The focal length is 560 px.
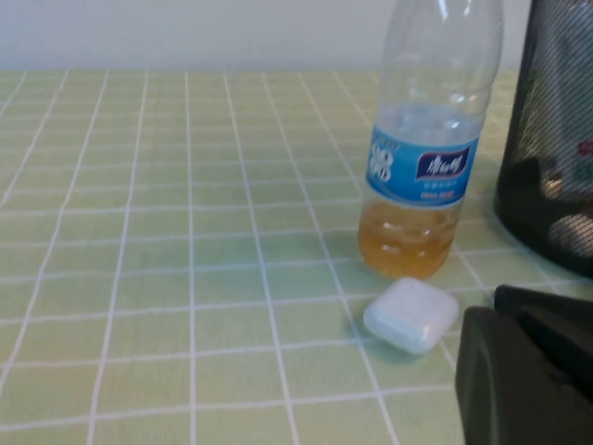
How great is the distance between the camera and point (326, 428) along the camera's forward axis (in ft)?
0.898

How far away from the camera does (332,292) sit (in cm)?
35.8

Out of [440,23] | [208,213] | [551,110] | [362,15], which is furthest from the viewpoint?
[362,15]

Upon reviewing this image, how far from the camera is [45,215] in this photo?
416mm

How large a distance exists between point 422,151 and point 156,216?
0.208 m

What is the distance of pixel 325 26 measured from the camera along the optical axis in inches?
27.28

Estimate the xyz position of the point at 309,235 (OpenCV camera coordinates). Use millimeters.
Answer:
(12, 4, 410)

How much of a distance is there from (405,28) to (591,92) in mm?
136

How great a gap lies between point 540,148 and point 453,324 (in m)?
0.147

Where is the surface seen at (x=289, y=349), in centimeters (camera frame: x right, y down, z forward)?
(-0.2, 6.7, 31.5)

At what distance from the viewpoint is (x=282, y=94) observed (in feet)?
2.122

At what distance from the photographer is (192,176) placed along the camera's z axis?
1.559 ft

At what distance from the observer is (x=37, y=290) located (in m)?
0.347

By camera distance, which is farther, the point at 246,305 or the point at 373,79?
the point at 373,79

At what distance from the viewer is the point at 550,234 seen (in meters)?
0.391

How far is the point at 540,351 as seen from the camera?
0.091 metres

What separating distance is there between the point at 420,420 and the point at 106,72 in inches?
22.33

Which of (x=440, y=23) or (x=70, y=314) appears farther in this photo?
(x=70, y=314)

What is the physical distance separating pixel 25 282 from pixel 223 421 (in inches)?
6.56

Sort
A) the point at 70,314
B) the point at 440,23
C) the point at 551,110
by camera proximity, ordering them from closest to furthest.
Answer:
the point at 440,23
the point at 70,314
the point at 551,110

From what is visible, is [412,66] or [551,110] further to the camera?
[551,110]

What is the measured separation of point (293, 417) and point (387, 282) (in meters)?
0.124

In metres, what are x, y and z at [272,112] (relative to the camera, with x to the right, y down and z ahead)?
(-0.022, -0.126, 0.599)
